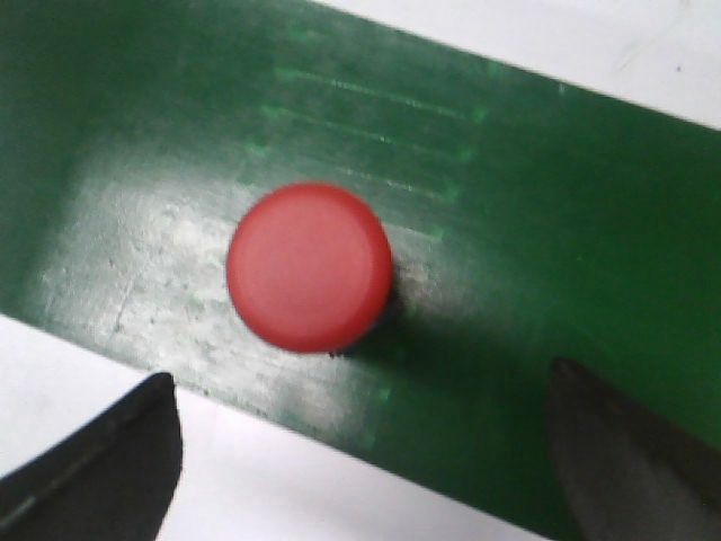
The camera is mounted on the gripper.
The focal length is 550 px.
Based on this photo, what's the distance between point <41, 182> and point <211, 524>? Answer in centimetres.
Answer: 16.5 cm
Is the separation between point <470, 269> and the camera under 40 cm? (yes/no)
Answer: yes
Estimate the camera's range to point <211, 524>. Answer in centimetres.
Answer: 25.5 cm
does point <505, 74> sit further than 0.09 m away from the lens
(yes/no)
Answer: yes
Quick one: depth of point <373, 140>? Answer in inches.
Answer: 8.0 in
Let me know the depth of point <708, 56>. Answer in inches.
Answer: 10.6 in
